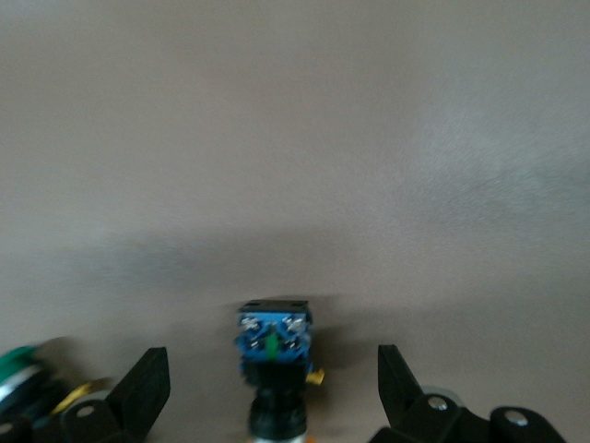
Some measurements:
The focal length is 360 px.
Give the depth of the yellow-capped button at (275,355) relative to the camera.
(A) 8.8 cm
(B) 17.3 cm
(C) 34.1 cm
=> (B) 17.3 cm
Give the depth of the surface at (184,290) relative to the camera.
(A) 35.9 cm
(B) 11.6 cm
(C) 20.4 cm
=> (C) 20.4 cm
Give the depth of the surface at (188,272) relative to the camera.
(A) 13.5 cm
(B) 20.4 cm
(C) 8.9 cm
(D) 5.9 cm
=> (B) 20.4 cm
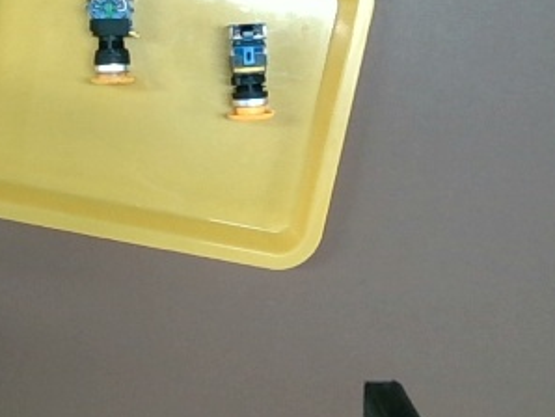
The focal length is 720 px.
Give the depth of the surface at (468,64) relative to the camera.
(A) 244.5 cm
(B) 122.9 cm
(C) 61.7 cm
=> (C) 61.7 cm
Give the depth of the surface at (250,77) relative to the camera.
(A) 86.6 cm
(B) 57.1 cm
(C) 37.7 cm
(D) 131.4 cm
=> (B) 57.1 cm
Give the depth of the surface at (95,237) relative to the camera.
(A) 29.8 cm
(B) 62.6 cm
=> (B) 62.6 cm
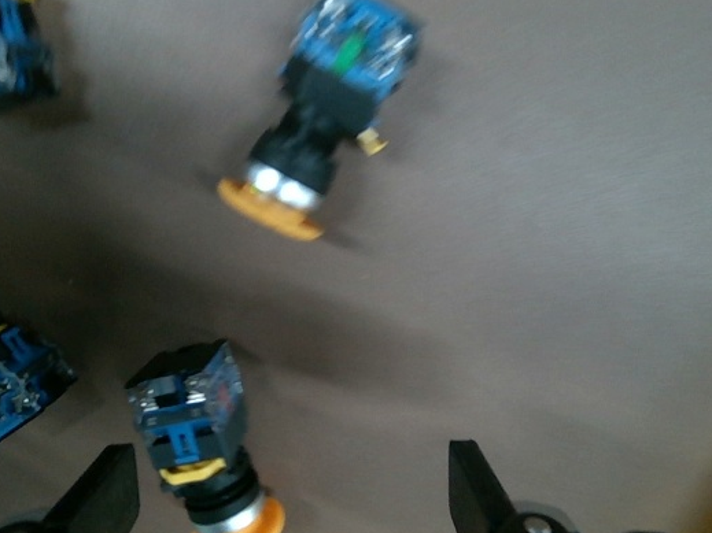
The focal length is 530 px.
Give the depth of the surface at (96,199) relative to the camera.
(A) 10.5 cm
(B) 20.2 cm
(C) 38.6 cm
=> (B) 20.2 cm
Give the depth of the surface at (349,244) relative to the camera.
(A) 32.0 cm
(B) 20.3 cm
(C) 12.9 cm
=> (B) 20.3 cm
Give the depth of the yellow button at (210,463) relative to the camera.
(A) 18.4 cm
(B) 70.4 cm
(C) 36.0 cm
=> (A) 18.4 cm
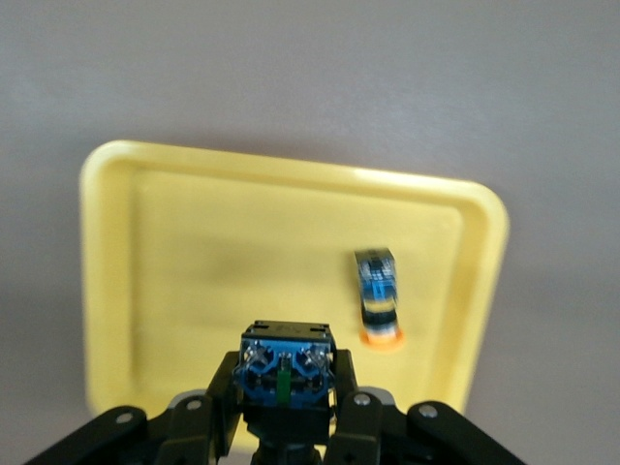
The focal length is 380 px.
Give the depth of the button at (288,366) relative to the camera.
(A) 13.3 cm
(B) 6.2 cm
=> (A) 13.3 cm
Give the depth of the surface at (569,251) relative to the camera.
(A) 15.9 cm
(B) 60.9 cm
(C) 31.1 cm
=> (C) 31.1 cm
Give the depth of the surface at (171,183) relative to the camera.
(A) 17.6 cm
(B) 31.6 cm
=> (B) 31.6 cm
